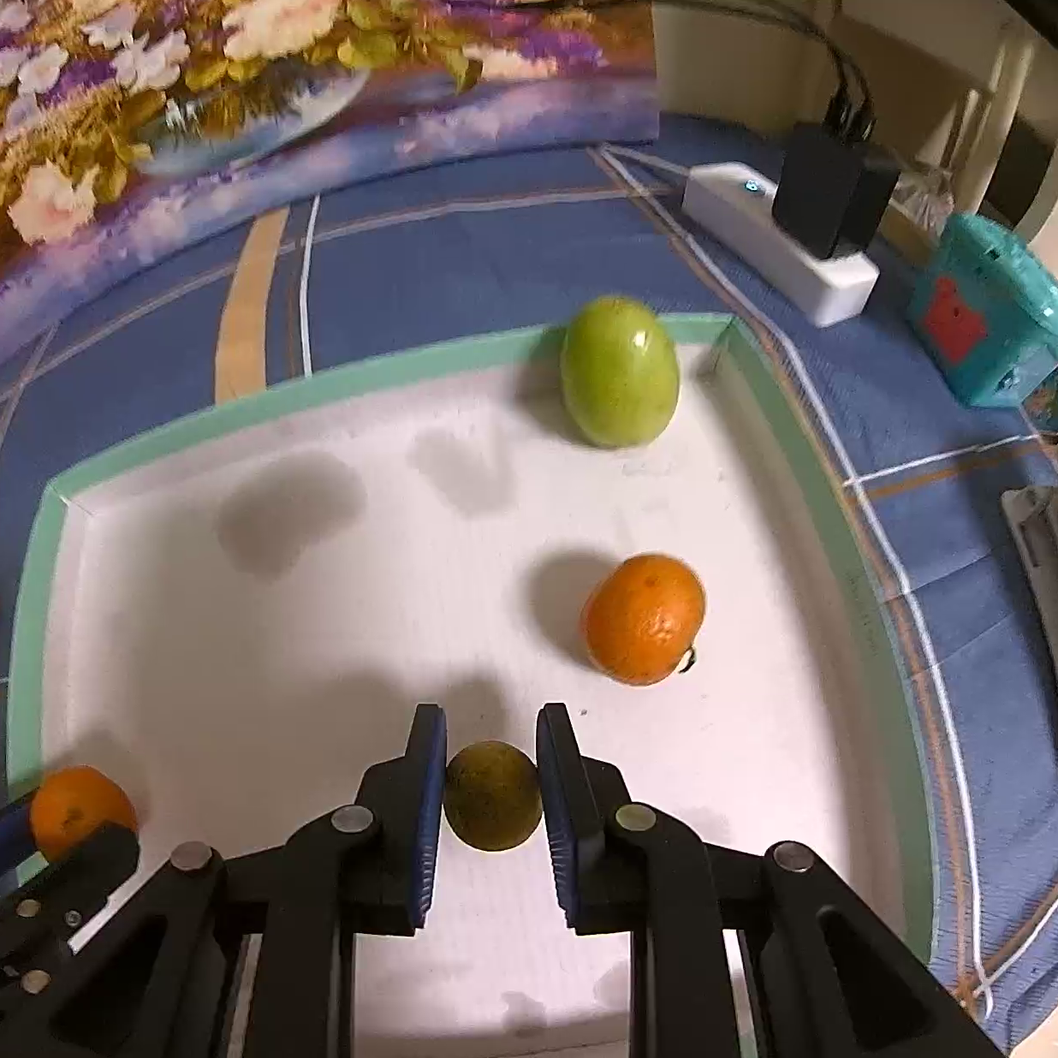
[request] If the two objects were slid sideways until they lined up along the camera's line of sight, which would block the other from view, the orange at pixel (641, 620) or the white power strip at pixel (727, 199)?
[reply] the orange
[request] Would a student be correct in claiming the camera is closer to the orange at pixel (641, 620) than to the white power strip?
[reply] yes
